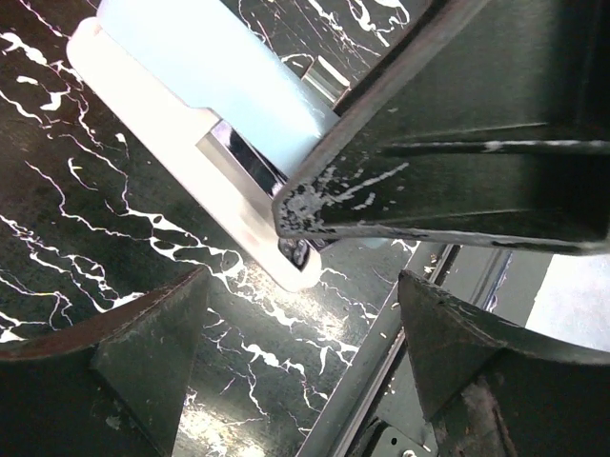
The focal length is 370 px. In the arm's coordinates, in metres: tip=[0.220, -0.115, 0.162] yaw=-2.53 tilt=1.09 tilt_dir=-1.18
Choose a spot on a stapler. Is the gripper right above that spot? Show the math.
Stapler: pixel (181, 68)
Spot straight below the gripper: (301, 280)
Error right in the picture ≈ -0.053 m
Error up in the picture ≈ 0.050 m
Picture right, in the arm's axes = (cos(yaw), sin(yaw)) = (cos(-2.53), sin(-2.53)) = (-0.819, -0.574)
Picture up, in the arm's axes = (-sin(yaw), cos(yaw)) = (0.574, -0.819)
Move = error right × picture right + error up × picture up = -0.053 × (-0.819, -0.574) + 0.050 × (0.574, -0.819) = (0.072, -0.011) m
New position = tip + move = (0.220, -0.115) + (0.072, -0.011) = (0.292, -0.126) m
Length of the move = √(0.072² + (-0.011)²) = 0.073 m
Lined up (within 0.02 m)? 0.073 ≥ 0.02, so no
